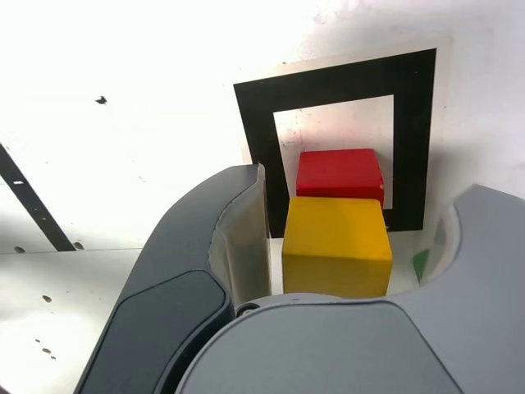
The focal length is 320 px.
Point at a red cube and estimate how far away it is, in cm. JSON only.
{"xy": [340, 174], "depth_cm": 15.7}
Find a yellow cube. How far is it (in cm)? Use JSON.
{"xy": [338, 247], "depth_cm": 12.1}
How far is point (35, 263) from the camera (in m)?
0.29
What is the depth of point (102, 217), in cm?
24.0
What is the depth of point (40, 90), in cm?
18.9
